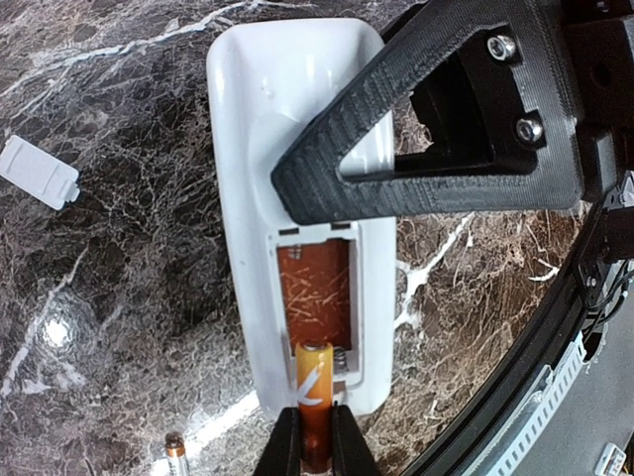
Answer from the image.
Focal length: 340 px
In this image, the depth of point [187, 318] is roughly 17 cm.
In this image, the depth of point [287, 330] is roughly 10 cm.
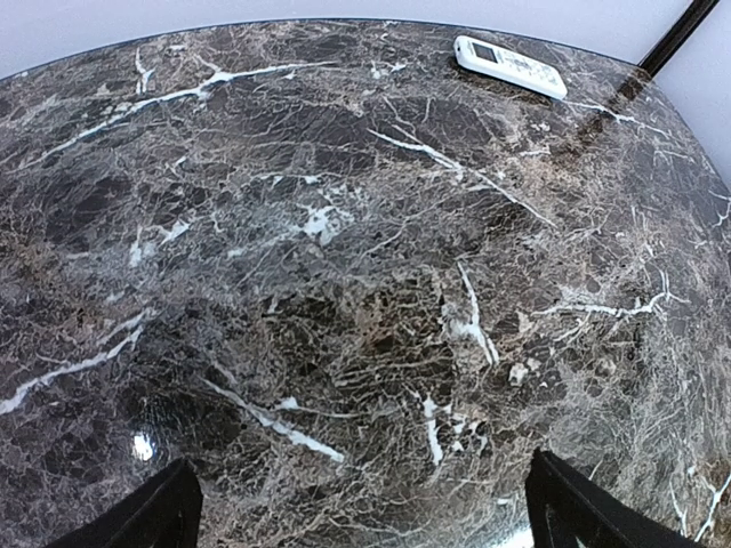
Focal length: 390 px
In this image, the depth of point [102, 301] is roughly 20 cm.
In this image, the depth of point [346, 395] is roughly 21 cm.
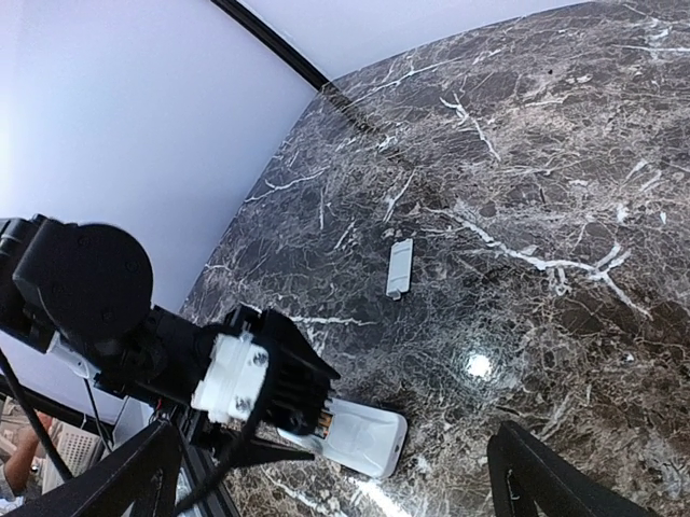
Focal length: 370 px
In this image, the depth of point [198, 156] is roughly 75 cm.
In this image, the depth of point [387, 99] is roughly 54 cm.
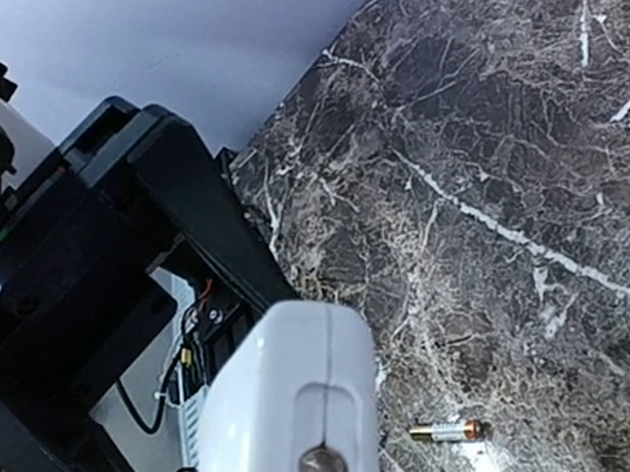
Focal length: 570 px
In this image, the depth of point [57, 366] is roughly 16 cm.
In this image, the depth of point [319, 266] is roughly 47 cm.
